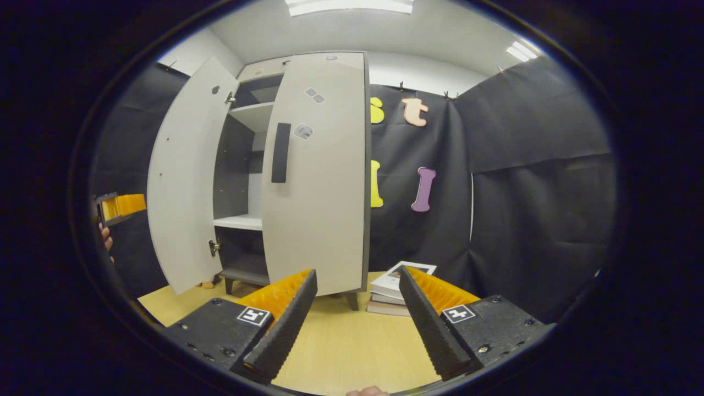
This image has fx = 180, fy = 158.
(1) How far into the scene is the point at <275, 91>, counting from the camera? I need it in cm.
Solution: 53.5
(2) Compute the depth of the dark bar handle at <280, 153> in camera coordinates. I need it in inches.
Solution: 15.2
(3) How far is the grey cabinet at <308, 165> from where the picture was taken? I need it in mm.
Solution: 423
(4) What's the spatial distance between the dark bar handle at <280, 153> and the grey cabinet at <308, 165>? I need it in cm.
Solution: 7.8
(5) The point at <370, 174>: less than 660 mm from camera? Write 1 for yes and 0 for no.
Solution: 1
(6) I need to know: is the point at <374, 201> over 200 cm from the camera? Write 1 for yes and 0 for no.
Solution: 0
